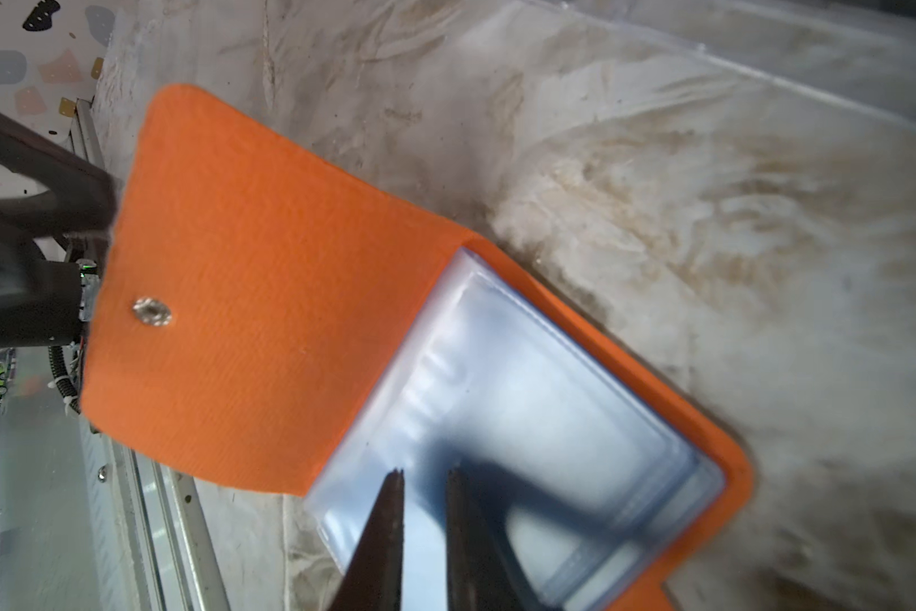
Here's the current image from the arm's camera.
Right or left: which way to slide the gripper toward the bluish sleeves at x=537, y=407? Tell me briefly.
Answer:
From the hand's current position, the bluish sleeves at x=537, y=407 is to the right.
